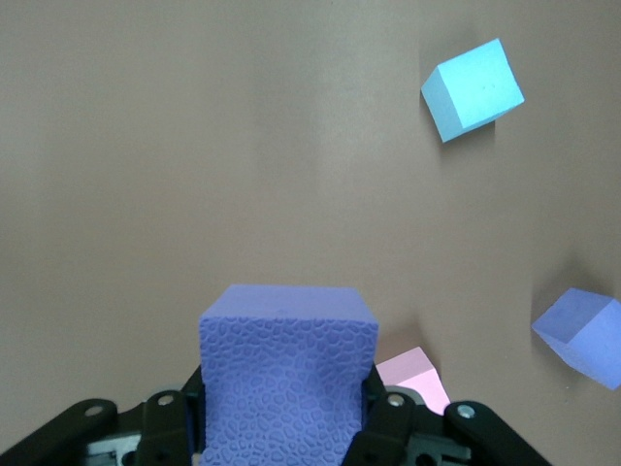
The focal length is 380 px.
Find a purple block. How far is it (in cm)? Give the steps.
Pixel: (287, 351)
Edges: (202, 375), (367, 375)
Apparent span = 367 − 202 = 165 px
True span ≈ 5.7 cm
Depth = focal length × true span ÷ apparent span = 380 × 5.7 ÷ 165 = 13.1 cm
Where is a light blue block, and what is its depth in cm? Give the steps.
Pixel: (471, 89)
Edges: (456, 56), (485, 123)
Apparent span = √((485 − 456)² + (123 − 56)²) = 73 px
True span ≈ 6.4 cm
Depth = focal length × true span ÷ apparent span = 380 × 6.4 ÷ 73 = 33.3 cm
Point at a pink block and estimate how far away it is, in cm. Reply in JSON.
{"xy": [410, 369], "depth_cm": 36.0}
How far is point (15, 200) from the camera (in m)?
0.406
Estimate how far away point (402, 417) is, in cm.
10.5
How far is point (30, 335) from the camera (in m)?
0.413
